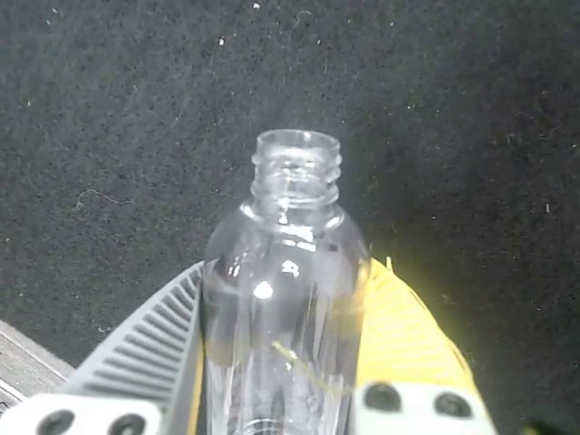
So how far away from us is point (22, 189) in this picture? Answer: about 21.0 cm
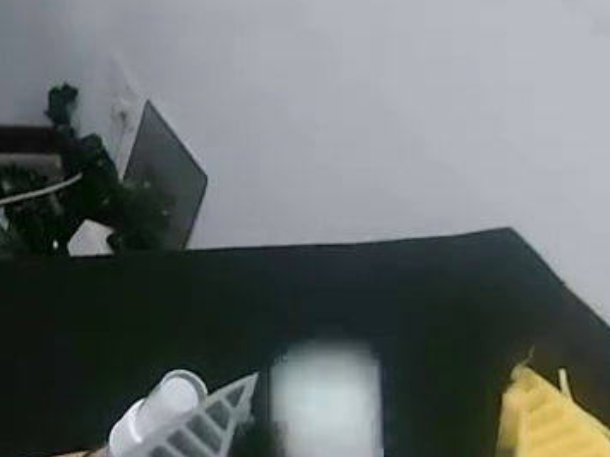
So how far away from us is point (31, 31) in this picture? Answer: about 184.6 cm
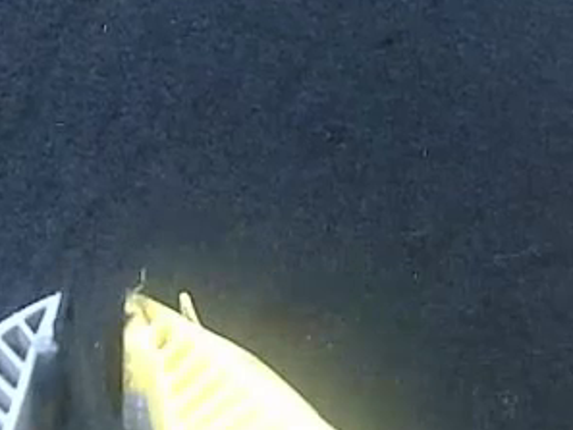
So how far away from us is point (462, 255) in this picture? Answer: about 23.9 cm
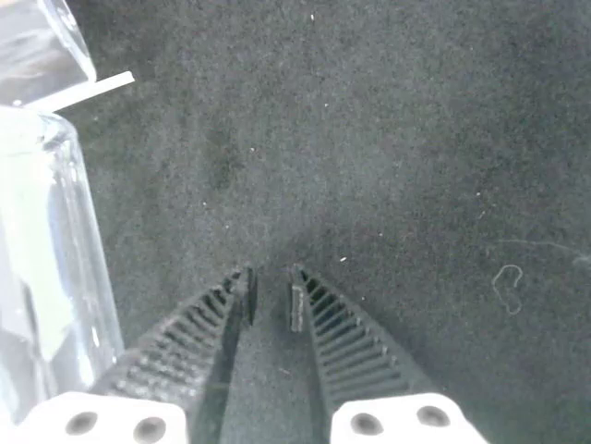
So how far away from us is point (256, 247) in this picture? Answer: about 15.7 cm
